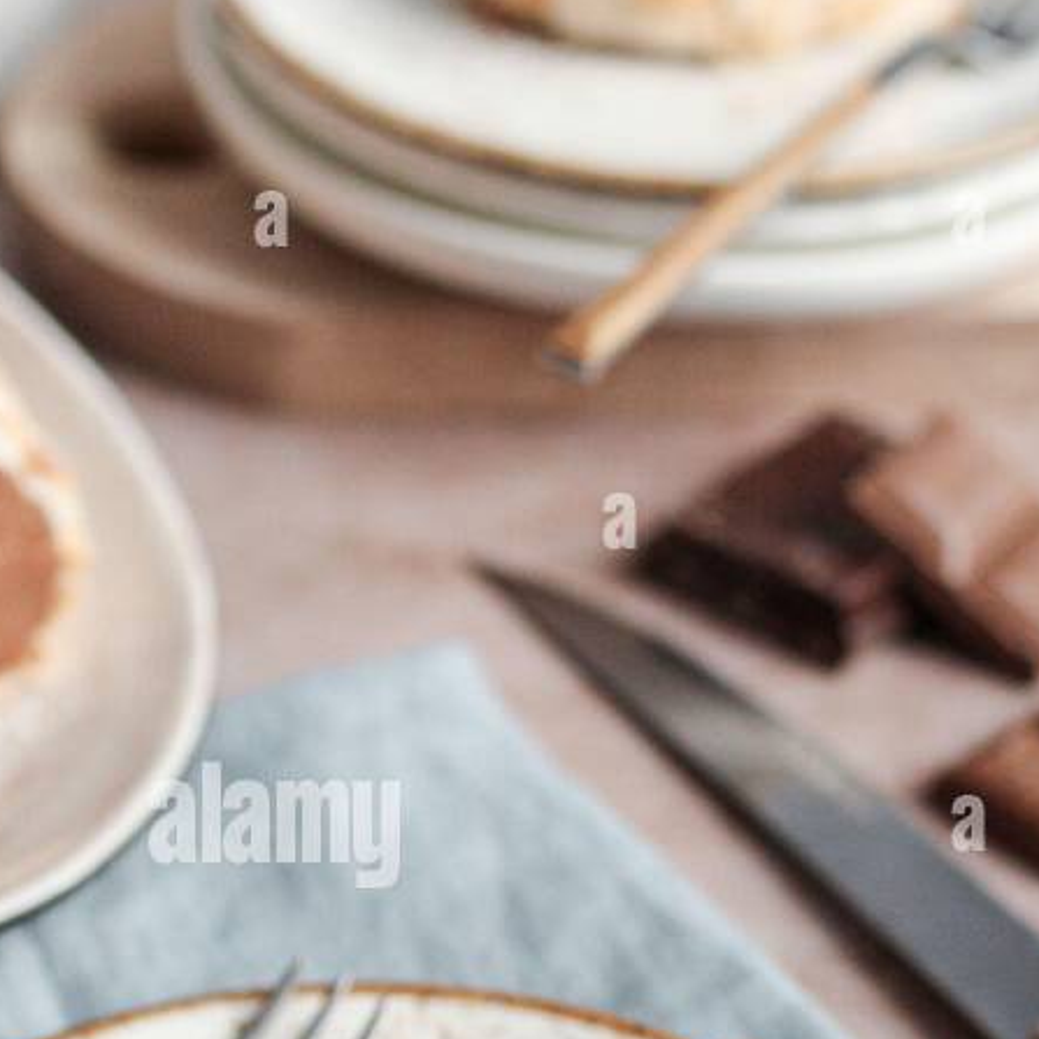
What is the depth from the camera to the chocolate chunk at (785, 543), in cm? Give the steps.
Edge pixels: (636, 565), (896, 565)
Physical size across the view: about 4.9 cm
Size in the image = 896 - 636 = 260 px
Focal length: about 5790 px
Depth = focal length * physical size / size in the image = 5790 * 4.9 / 260 = 109.1 cm
